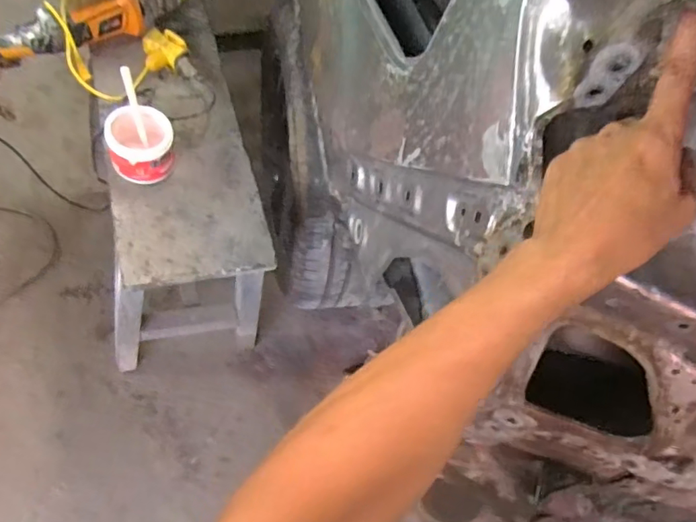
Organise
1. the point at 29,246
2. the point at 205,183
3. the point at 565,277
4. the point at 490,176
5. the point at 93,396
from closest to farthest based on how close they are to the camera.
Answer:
the point at 565,277
the point at 490,176
the point at 205,183
the point at 93,396
the point at 29,246

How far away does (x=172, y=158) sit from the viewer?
2.871 feet

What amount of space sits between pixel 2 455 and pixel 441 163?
121.4cm

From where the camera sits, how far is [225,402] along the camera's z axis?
132.6 centimetres

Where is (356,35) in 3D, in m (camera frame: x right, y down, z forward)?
(0.006, -0.251, 0.607)

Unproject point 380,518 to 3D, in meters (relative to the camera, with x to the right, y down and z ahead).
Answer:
(0.017, 0.140, 0.266)

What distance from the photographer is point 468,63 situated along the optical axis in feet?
1.470

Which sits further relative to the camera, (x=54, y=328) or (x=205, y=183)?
(x=54, y=328)

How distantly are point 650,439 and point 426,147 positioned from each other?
39.3 cm

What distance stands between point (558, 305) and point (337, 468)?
0.539 feet

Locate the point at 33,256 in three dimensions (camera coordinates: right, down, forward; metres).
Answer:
(-0.904, -0.009, 1.395)

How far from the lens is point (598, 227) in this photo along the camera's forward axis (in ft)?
1.048

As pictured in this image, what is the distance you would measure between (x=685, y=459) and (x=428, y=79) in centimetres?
48.2

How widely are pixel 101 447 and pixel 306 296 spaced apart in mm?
608

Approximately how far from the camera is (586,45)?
379 millimetres

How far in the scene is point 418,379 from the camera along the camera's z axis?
0.284 meters

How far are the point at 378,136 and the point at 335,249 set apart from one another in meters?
0.495

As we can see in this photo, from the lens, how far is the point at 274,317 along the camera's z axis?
4.499ft

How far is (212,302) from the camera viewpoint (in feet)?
3.889

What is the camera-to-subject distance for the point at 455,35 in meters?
0.459

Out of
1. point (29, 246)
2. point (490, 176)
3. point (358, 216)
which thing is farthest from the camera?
point (29, 246)

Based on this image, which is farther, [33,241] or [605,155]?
[33,241]

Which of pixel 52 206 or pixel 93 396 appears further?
pixel 52 206
